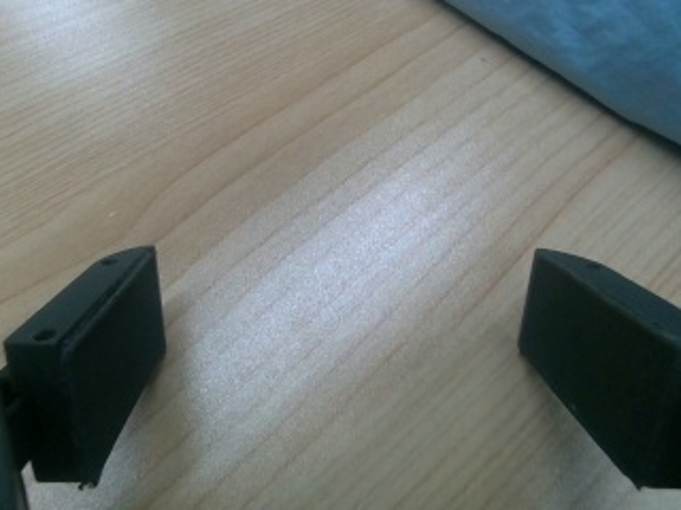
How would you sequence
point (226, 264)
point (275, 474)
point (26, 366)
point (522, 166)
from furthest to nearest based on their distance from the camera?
point (522, 166) > point (226, 264) > point (275, 474) > point (26, 366)

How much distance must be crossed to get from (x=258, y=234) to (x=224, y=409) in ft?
0.140

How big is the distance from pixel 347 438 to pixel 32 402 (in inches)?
2.32

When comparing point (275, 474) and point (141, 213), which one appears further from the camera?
point (141, 213)

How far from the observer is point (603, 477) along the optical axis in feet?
0.314

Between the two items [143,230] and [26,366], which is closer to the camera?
[26,366]

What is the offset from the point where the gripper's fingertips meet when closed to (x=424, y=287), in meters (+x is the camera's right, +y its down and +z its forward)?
(0.020, 0.000, -0.002)

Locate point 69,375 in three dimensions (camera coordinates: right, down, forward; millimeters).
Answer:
(-36, 16, 58)

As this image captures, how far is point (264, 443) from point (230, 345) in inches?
0.87

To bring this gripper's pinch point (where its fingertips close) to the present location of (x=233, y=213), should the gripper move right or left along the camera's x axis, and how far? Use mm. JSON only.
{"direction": "left", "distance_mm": 27}

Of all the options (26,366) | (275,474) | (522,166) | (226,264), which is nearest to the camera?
(26,366)

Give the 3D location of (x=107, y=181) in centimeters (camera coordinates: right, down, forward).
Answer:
(-6.3, -2.0, 11.9)

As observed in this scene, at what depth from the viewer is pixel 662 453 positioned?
66mm

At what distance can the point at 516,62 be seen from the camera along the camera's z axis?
0.151 m

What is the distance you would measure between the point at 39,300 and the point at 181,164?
1.95 inches

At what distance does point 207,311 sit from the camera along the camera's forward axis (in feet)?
0.344

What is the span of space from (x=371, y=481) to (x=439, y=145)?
89 mm

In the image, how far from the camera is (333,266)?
0.113 meters

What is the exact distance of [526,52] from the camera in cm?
15.2

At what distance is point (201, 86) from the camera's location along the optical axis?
0.452ft

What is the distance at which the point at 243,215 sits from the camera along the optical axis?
0.385 ft

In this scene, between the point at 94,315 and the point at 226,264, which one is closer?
the point at 94,315

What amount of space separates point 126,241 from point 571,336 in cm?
9.9

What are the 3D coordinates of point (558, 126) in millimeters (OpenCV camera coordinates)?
(63, -37, 139)

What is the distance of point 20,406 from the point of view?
0.189ft

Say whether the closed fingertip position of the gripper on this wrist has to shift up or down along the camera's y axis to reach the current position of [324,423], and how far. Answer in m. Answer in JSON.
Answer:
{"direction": "down", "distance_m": 0.028}

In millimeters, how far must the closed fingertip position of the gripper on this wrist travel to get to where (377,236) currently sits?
16
